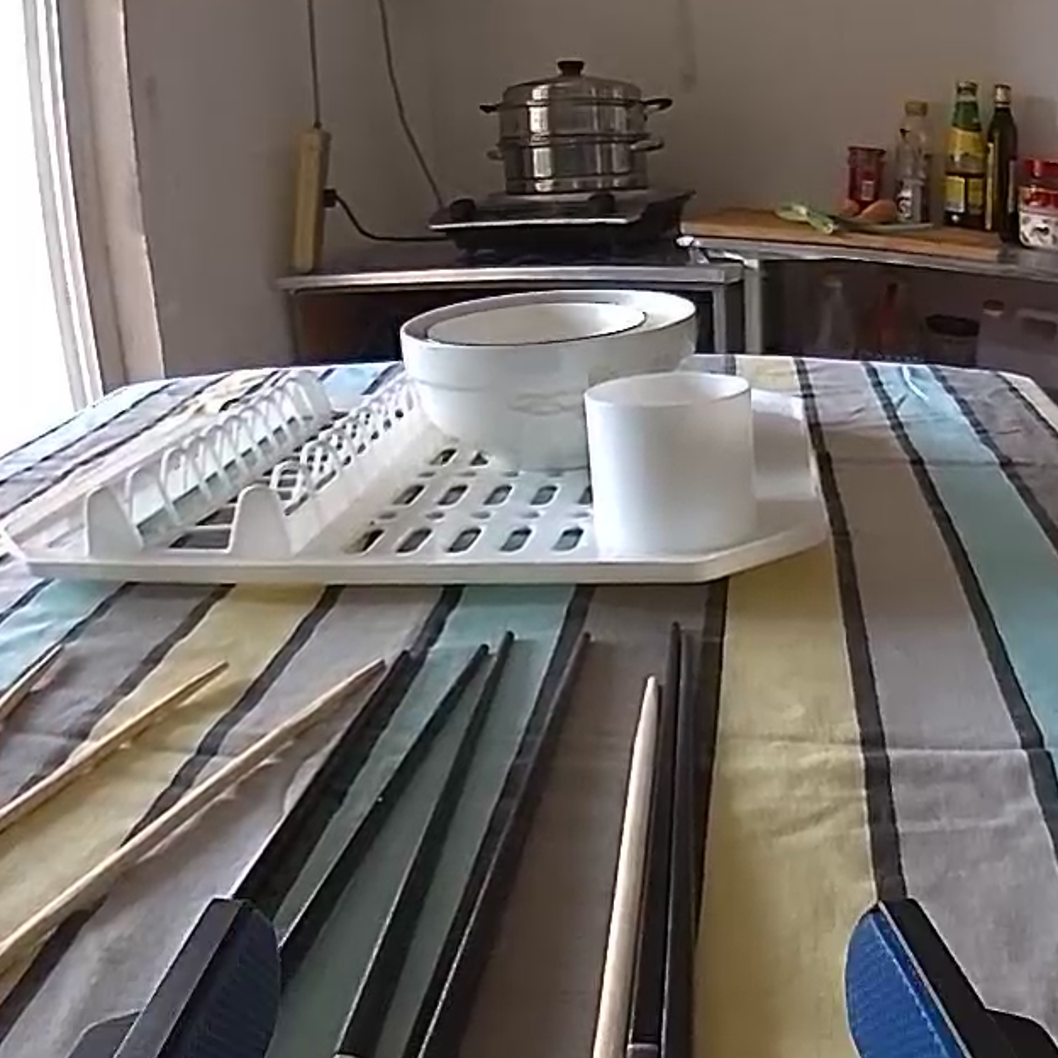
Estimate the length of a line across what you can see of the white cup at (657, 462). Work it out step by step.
Actual span ≈ 6.5 cm
Edges: (590, 469), (755, 452)
Span in the image = √((755 − 590)² + (469 − 452)²) = 166 px
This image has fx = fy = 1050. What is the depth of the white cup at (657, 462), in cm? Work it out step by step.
Depth = focal length × actual span ÷ span in the image = 1050 × 6.5 ÷ 166 = 41.1 cm
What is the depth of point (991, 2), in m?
1.373
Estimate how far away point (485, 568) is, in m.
0.396
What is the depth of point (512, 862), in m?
0.264
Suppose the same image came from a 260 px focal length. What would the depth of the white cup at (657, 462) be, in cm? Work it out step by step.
Depth = focal length × actual span ÷ span in the image = 260 × 6.5 ÷ 166 = 10.2 cm
